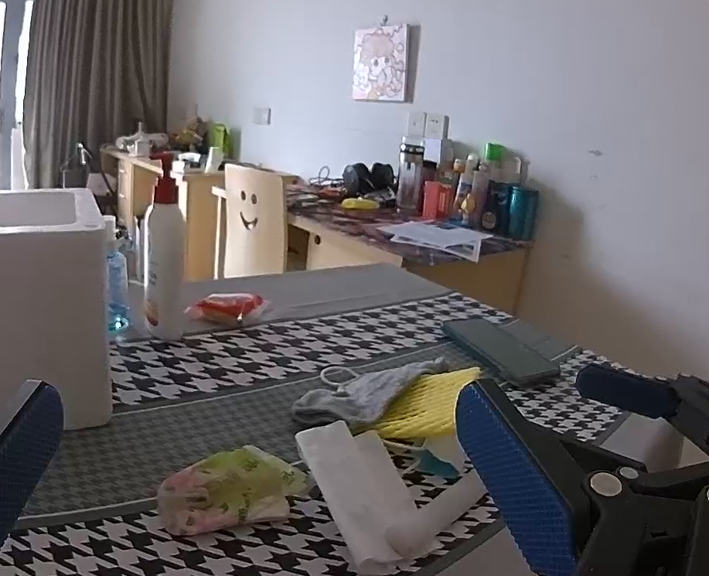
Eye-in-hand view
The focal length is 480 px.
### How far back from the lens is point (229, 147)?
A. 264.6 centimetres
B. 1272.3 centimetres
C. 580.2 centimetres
A.

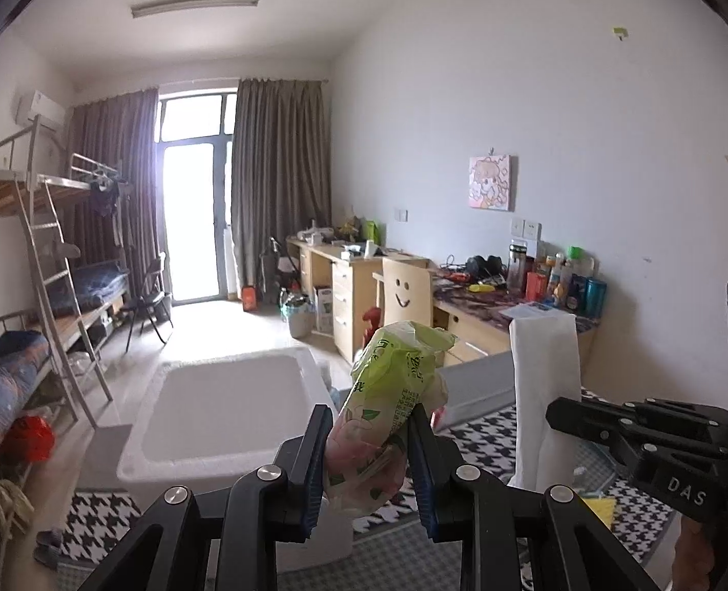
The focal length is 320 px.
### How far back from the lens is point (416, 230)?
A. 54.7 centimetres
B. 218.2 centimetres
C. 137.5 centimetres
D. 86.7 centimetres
B.

